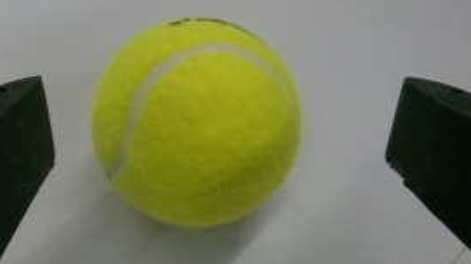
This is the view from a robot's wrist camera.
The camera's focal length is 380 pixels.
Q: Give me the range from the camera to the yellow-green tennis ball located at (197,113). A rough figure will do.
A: Approx. 4 in
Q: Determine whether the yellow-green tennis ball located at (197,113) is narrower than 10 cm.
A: Yes
